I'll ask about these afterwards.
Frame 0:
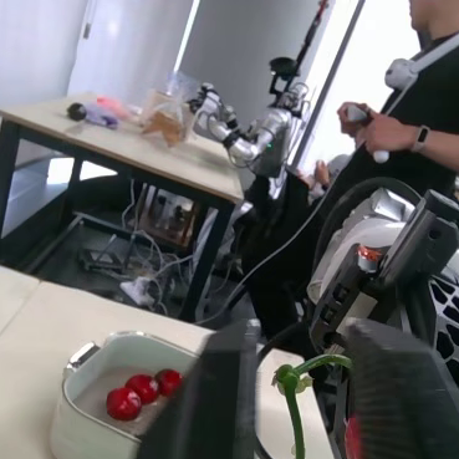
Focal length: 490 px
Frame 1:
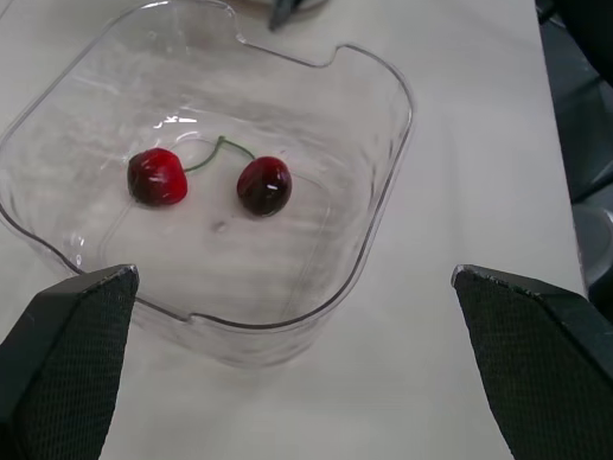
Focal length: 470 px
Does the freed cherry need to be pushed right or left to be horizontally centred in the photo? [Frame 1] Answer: right
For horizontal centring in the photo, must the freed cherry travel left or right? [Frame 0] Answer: right
